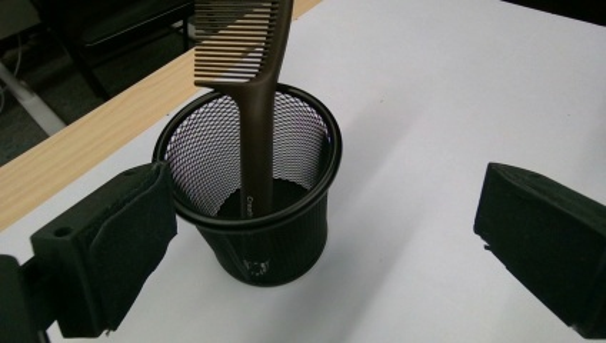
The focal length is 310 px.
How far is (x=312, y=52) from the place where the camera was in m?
0.352

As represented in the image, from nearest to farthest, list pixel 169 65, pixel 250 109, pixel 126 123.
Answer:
pixel 250 109 → pixel 126 123 → pixel 169 65

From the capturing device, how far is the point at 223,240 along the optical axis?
0.501ft

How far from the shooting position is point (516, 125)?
27.8 centimetres

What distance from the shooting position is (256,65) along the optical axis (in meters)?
0.151

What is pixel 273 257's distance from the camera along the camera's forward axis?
170 mm

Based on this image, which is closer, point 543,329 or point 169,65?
point 543,329

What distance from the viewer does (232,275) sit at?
0.675 ft

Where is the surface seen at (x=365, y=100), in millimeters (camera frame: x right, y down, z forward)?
(60, -69, 303)

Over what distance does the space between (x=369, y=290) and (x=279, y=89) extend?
138 millimetres

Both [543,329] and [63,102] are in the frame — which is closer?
[543,329]

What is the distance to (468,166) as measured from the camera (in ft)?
0.832

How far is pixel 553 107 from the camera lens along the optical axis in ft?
0.949

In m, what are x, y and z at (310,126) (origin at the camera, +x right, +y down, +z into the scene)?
(0.004, -0.025, 0.175)

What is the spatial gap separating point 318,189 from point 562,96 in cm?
30.6

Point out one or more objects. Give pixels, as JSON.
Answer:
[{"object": "black mesh cup", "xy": [275, 247]}]

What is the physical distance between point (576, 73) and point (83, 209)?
1.397 ft

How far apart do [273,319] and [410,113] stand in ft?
0.699
